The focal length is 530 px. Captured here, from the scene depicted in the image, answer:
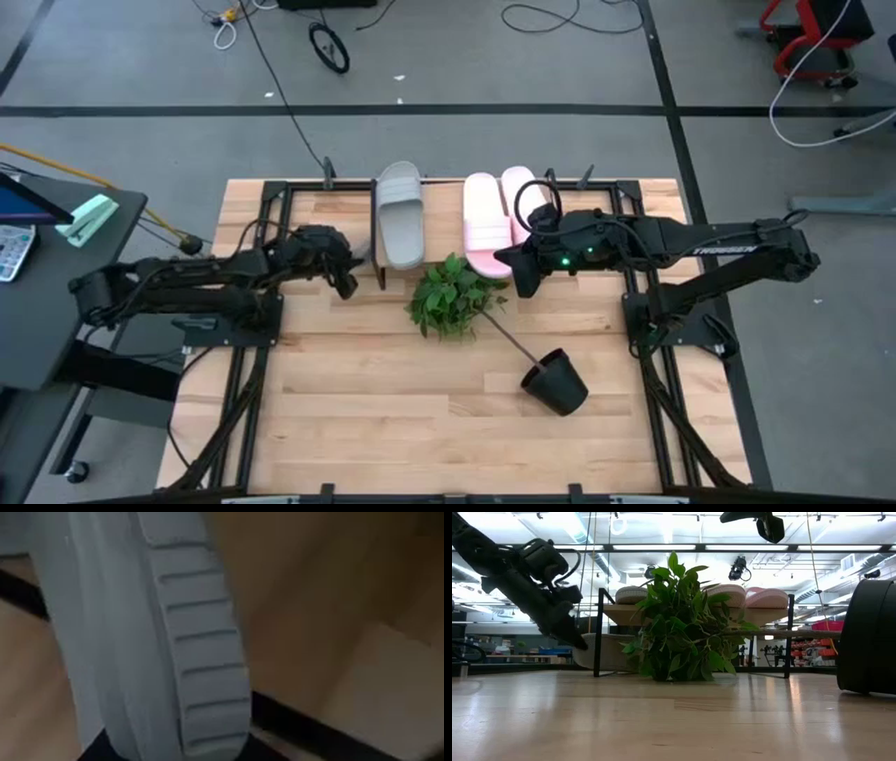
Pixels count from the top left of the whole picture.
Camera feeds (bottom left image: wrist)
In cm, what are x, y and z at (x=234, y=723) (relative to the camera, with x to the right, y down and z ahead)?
(0.2, 1.3, 8.3)

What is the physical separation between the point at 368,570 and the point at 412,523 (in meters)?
0.03

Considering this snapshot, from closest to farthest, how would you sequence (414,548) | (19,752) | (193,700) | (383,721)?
(193,700) < (19,752) < (383,721) < (414,548)

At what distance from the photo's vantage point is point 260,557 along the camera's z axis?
0.707 ft

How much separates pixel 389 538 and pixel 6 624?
157 mm

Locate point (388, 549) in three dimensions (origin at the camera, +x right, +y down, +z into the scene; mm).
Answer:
(65, -35, 228)

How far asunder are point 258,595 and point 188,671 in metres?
0.13

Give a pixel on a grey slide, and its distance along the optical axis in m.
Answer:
(137, 613), 0.080 m

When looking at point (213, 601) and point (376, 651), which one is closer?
point (213, 601)

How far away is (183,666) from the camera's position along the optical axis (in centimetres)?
8.0

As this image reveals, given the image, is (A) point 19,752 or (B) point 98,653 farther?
(A) point 19,752

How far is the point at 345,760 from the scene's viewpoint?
0.18m

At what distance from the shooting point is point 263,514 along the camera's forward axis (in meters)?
0.23

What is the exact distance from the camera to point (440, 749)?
0.610 ft

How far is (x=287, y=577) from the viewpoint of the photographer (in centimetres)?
21.3

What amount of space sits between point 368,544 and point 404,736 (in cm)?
8.1

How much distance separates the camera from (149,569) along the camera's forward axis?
8.1cm

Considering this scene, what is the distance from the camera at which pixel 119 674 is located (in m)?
0.08
